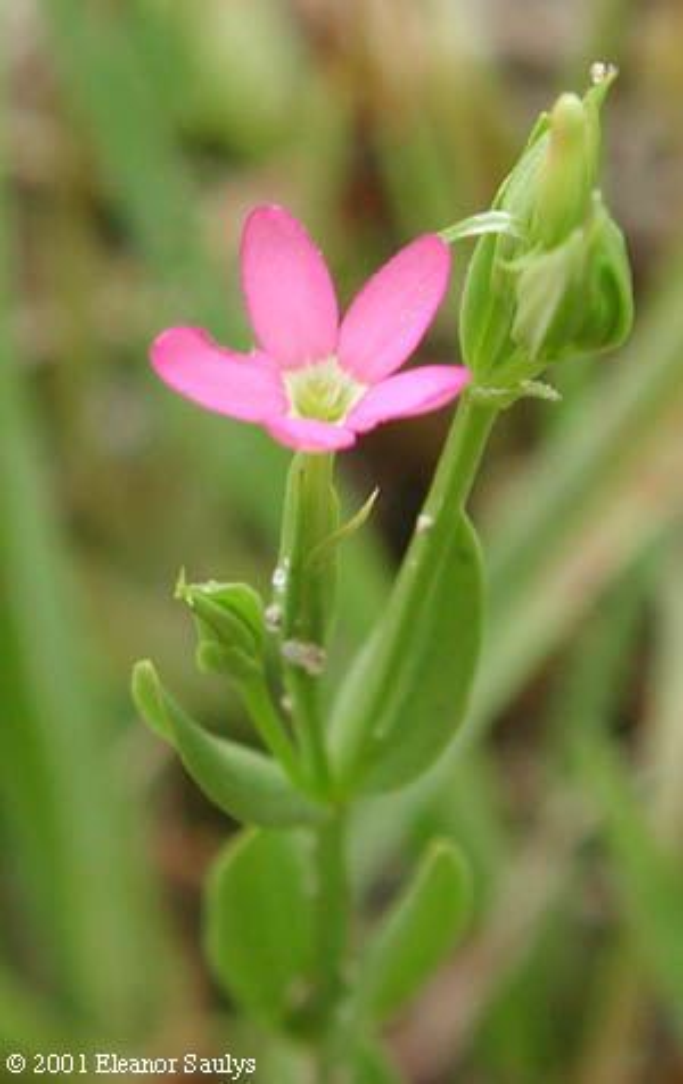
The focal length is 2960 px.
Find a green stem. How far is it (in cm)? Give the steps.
Location: (308, 600)
Edges: (308, 456), (319, 791)
Span in the image = sqrt((319 - 308)^2 + (791 - 456)^2) = 335 px
Real span ≈ 1.2 cm
Depth = focal length * real span / span in the image = 2960 * 1.2 / 335 = 10.6 cm
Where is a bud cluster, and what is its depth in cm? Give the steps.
Location: (549, 256)
Edges: (520, 386), (595, 67)
Span in the image = sqrt((595 - 520)^2 + (386 - 67)^2) = 328 px
Real span ≈ 1.1 cm
Depth = focal length * real span / span in the image = 2960 * 1.1 / 328 = 9.9 cm
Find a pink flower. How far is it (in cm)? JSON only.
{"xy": [313, 342], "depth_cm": 10.1}
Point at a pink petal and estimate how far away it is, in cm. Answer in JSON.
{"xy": [287, 290], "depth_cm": 10.0}
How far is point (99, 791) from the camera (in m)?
0.148
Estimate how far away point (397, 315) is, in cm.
9.9
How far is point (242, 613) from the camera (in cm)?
10.2
